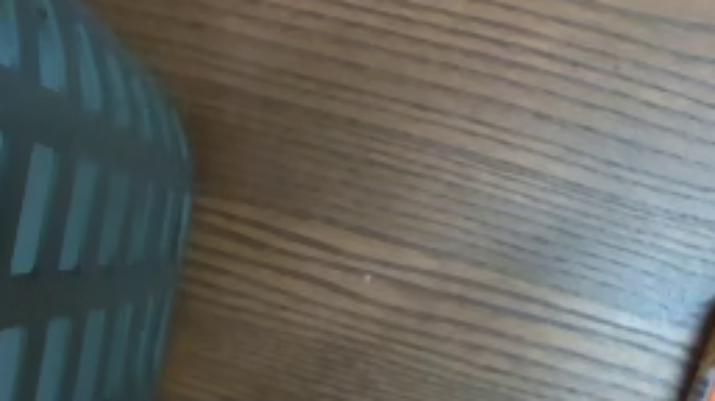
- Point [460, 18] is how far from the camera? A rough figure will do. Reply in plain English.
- From where the picture was taken, point [460, 18] is about 335 millimetres away.
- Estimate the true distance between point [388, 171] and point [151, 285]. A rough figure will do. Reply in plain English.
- As the crow flies, point [388, 171] to point [151, 285] is 93 millimetres.
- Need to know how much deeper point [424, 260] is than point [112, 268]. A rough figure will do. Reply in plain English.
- Subtracting the depth of point [112, 268] from that of point [424, 260] gives 85 millimetres.
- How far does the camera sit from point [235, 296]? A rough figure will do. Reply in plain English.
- Point [235, 296] lies at roughly 341 millimetres from the camera.
